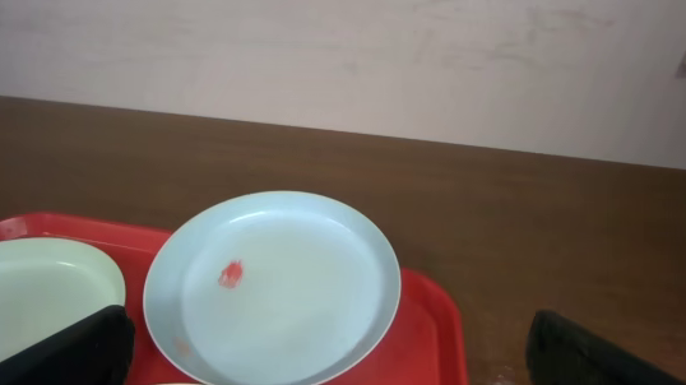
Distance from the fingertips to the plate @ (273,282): 9.6 in.
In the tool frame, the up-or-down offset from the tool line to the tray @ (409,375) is 6.4 in down.
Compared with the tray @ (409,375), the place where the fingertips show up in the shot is higher.
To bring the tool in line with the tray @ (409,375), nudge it right.
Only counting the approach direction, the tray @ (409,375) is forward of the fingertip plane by 4.8 in.
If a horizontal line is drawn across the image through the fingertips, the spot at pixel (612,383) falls below it.
